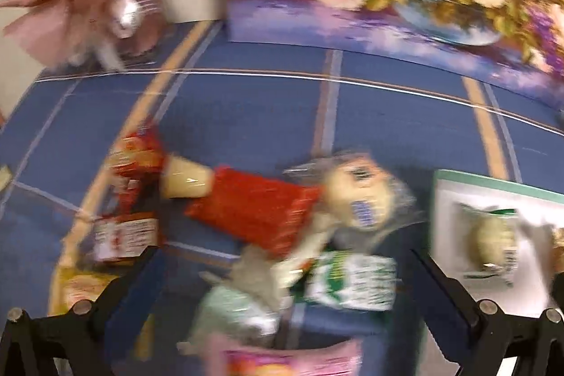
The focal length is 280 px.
Operator: If the green-and-white packet at pixel <351, 281> is tapped gently on its left side as the camera sees it, so it shifts a bit, are the pale green crumpled wrapper and the green-and-white packet at pixel <351, 281> further apart or closer together afterwards?
Robot: further apart
Operator: Suppose the green-and-white packet at pixel <351, 281> is moved to where the pale green crumpled wrapper now sits. Which way does it go in the image, right or left?
Robot: left
Operator: Trimming the image from the top edge downward, which of the red ribbed packet at pixel <255, 212> or the green-and-white packet at pixel <351, 281> stays visible longer?
Robot: the green-and-white packet
Operator: If the photo were flipped upside down, which of the red ribbed packet at pixel <255, 212> or the green-and-white packet at pixel <351, 281> would end up nearer the top edge?
Robot: the green-and-white packet
